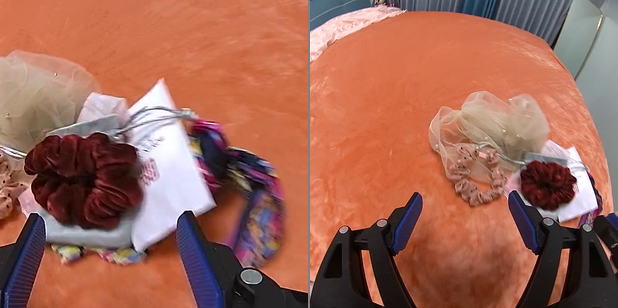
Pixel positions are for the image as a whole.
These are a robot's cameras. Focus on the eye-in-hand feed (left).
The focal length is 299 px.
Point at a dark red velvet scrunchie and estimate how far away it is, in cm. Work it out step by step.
Position in the image: (85, 184)
Edges: (81, 136), (86, 229)
Size in pixels = √((86 - 81)² + (229 - 136)²) = 93 px
Real size ≈ 6.4 cm
Depth = focal length × real size / size in pixels = 299 × 6.4 / 93 = 20.6 cm
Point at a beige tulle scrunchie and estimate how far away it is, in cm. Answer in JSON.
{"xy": [23, 98], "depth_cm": 22.6}
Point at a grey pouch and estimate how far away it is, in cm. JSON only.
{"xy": [85, 232], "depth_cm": 20.1}
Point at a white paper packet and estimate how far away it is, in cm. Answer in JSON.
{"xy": [166, 189], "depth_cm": 17.6}
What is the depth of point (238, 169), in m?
0.18
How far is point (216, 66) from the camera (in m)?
0.27
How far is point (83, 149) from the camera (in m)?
0.19
